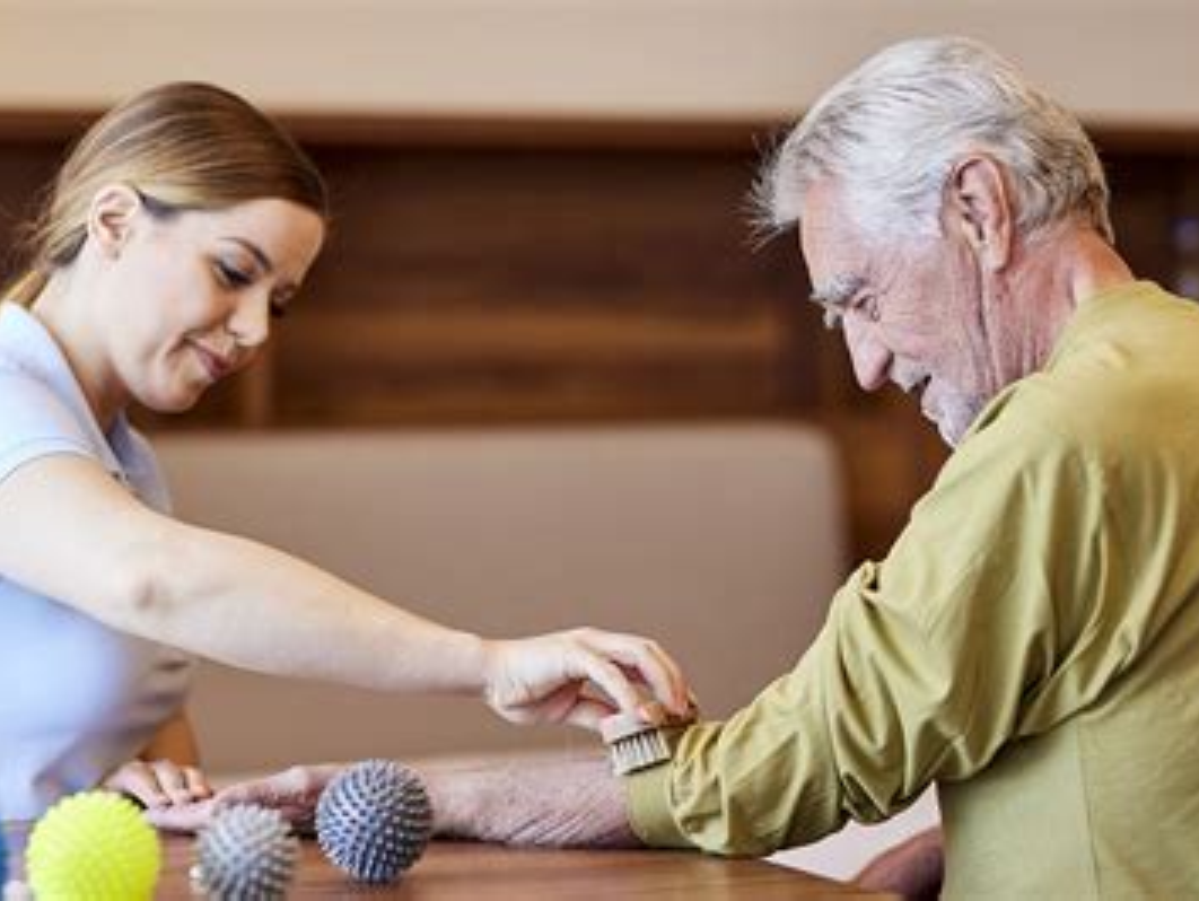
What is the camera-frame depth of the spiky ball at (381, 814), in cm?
305.8
